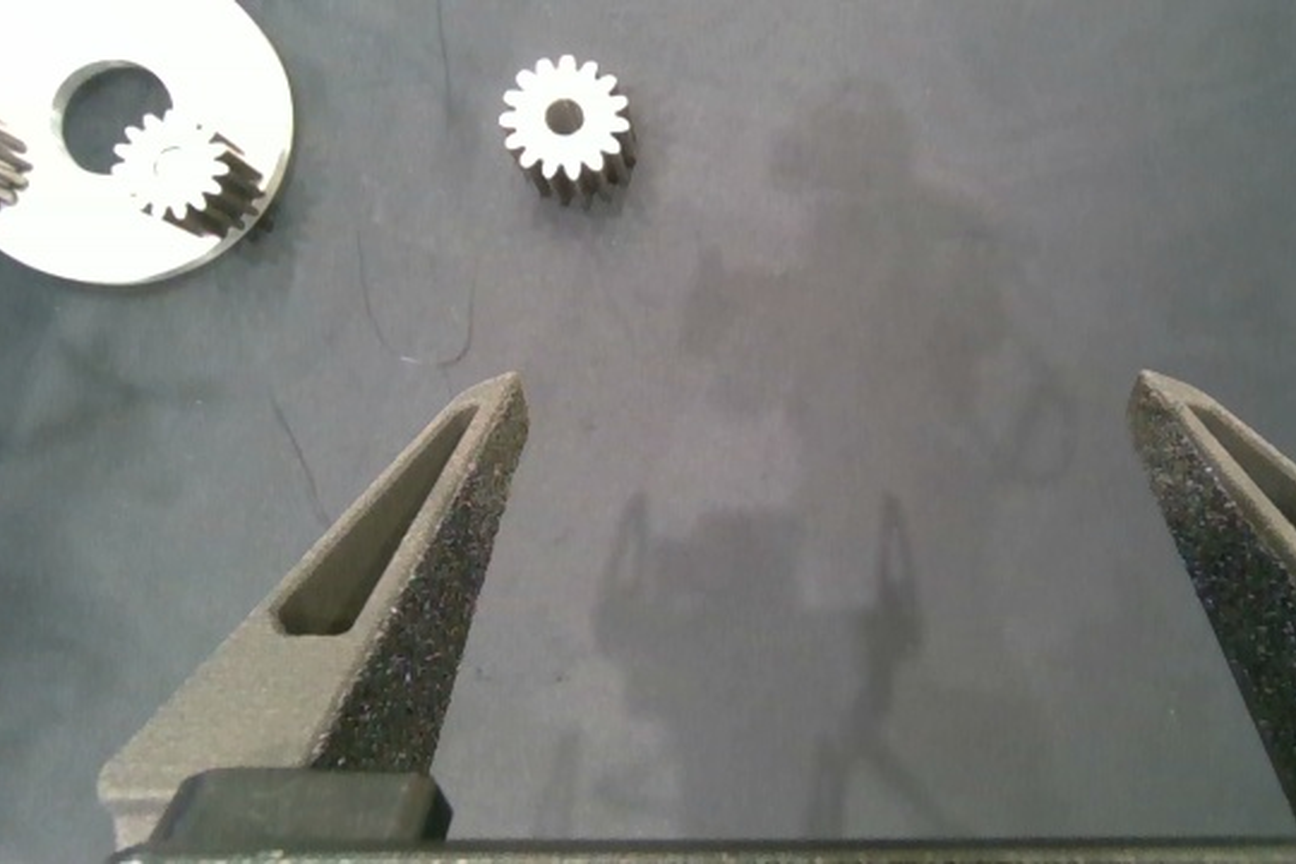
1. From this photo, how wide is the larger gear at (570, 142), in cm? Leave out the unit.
4.9
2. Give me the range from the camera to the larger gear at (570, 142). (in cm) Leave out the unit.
30.2
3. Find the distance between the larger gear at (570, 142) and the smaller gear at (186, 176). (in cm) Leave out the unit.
14.1
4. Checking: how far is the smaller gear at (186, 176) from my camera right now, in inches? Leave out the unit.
11.2
